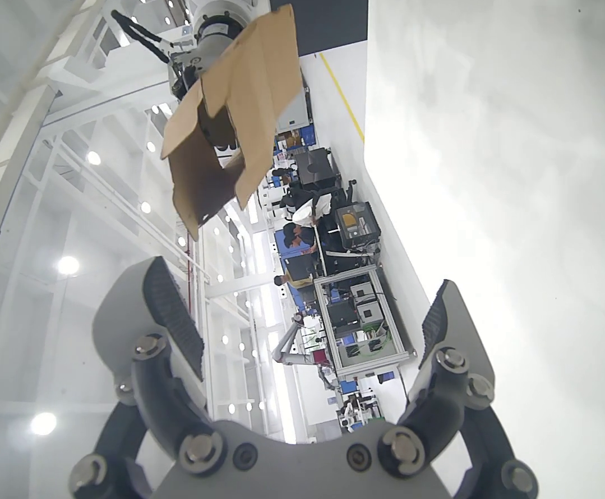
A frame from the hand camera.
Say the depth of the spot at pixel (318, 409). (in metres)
6.07 m
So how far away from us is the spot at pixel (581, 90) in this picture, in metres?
0.18 m
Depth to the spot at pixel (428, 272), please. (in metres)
0.53 m
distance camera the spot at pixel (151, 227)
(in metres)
5.92 m
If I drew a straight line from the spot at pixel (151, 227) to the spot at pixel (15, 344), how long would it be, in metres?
3.19 m
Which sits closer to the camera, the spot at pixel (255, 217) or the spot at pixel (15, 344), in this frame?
the spot at pixel (15, 344)
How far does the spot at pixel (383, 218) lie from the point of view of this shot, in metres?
2.82 m
